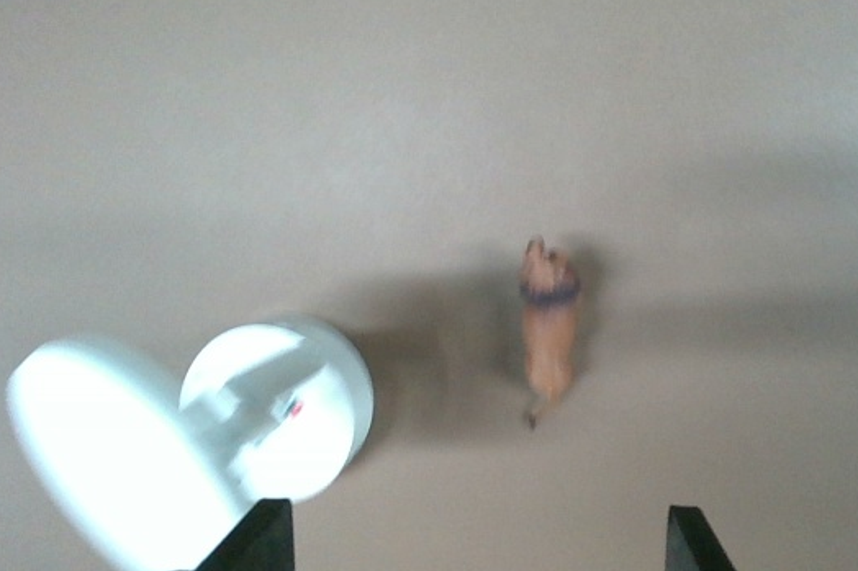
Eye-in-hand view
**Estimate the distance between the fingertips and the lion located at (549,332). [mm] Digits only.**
194

